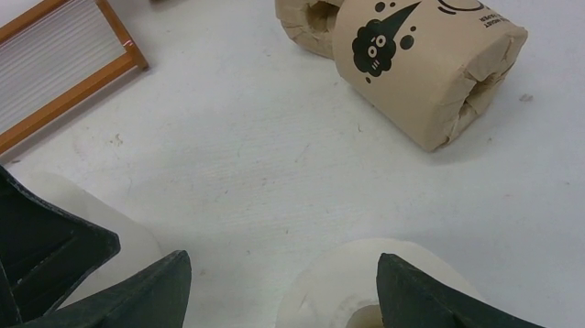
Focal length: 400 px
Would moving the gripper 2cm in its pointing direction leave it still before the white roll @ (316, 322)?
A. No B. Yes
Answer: A. No
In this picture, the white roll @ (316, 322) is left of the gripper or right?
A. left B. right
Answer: B. right
